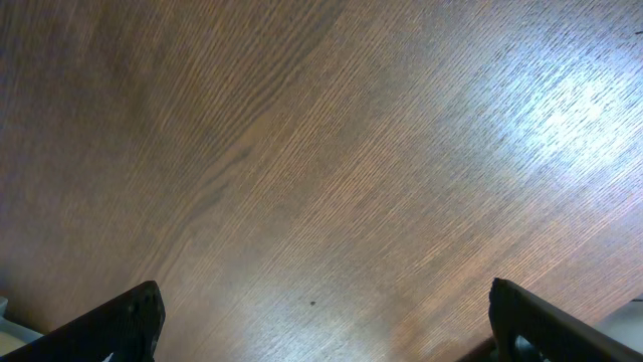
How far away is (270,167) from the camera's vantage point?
26.8 centimetres

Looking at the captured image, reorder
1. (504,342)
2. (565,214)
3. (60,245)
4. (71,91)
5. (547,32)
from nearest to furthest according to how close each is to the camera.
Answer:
1. (504,342)
2. (547,32)
3. (71,91)
4. (565,214)
5. (60,245)

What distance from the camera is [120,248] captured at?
30.9 cm

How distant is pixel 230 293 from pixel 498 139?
0.280 m

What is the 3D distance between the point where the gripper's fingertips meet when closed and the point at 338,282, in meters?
0.230

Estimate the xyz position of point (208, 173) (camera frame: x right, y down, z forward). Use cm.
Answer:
(-9.2, -0.5, 27.3)

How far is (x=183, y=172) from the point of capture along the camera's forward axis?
27.3 centimetres

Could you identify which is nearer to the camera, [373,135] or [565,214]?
[373,135]

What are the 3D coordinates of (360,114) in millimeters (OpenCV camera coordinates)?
(32, -50, 247)

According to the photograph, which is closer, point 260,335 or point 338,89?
point 338,89

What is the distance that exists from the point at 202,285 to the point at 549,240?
0.326 metres

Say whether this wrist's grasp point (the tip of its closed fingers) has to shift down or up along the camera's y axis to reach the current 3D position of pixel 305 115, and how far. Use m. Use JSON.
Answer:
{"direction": "up", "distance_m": 0.084}

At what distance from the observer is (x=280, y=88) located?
24.2cm

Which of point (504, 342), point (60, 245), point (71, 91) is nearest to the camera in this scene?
point (504, 342)

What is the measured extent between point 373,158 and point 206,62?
0.475 feet

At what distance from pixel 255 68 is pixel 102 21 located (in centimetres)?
11.1

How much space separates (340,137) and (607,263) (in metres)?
0.274

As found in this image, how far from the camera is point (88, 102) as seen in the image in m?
0.251

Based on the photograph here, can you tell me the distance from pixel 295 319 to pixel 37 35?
12.71 inches

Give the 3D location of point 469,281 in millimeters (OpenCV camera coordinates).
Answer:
(144, 97, 309)

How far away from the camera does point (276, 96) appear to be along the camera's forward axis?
0.802ft

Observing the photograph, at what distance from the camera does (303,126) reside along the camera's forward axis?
0.831ft

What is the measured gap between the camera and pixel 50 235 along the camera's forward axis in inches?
12.02

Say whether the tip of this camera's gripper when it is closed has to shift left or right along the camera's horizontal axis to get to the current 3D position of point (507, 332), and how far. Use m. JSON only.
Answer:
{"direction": "right", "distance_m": 0.048}

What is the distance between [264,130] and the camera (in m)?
0.256

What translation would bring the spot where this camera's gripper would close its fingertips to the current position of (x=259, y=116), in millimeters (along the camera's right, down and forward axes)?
(-45, -84, 156)

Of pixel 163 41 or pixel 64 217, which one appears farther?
pixel 64 217
